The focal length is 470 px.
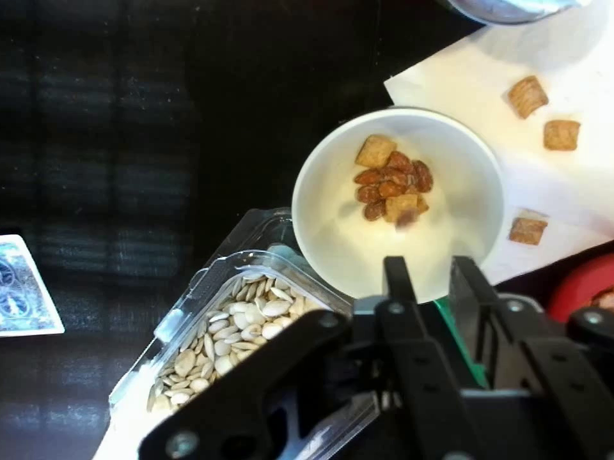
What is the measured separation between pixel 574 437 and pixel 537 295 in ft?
0.937

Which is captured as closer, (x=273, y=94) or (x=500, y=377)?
(x=500, y=377)

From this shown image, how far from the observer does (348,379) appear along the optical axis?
120 mm

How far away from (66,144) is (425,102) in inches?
9.21

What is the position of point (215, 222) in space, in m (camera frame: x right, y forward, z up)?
(-0.063, 0.335, 0.005)

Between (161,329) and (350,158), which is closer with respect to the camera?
(350,158)

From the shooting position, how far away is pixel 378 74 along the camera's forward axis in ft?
0.914

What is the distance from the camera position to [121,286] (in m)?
0.367

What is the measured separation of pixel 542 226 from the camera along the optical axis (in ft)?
0.994

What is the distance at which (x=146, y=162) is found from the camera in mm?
322

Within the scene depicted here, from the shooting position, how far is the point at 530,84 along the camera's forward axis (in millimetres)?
264

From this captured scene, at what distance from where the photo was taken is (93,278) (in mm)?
367

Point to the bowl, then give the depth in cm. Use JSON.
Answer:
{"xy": [369, 250], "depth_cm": 30.2}

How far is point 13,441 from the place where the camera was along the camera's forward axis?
45.3 cm

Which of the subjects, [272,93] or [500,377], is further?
[272,93]

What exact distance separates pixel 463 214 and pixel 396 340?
18.8 centimetres

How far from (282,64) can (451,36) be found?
100mm

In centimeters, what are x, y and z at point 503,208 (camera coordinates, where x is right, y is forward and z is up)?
(10.2, 23.6, 1.1)
